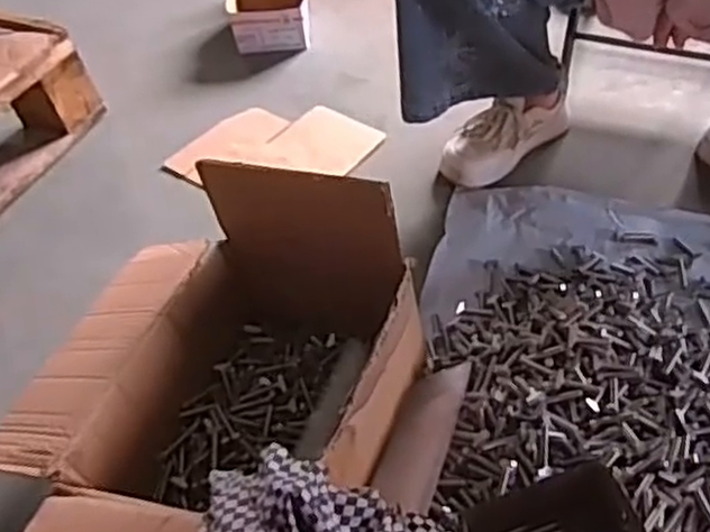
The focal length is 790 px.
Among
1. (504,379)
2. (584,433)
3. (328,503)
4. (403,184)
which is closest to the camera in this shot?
(328,503)

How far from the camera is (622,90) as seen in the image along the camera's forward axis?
4.530ft

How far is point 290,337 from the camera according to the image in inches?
41.96

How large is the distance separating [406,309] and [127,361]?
0.301m

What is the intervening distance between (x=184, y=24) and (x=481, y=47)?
88.6 cm

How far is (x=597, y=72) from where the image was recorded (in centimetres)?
142.8

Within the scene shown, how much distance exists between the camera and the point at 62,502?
2.588ft

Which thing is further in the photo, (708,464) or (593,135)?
(593,135)

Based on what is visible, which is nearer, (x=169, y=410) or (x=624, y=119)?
(x=169, y=410)

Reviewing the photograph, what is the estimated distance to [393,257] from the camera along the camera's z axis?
2.943ft

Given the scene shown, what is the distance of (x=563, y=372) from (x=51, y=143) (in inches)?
38.56

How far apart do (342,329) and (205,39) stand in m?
0.910

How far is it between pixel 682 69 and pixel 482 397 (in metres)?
0.908

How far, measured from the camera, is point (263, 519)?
0.706m

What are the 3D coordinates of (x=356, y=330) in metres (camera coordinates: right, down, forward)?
(0.007, 0.081, 1.006)

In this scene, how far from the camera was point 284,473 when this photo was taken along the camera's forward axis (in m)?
0.725

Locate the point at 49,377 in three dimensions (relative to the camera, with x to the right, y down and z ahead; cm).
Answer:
(-32.2, 12.2, 94.4)

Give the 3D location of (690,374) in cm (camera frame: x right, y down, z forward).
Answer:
(40.5, 13.3, 89.9)

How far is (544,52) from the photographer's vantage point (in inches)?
46.68

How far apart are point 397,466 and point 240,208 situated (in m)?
0.349

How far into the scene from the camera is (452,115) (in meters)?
1.405

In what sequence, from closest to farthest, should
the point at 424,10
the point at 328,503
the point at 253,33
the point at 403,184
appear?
the point at 328,503 < the point at 424,10 < the point at 403,184 < the point at 253,33

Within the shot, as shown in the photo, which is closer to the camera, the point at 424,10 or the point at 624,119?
the point at 424,10
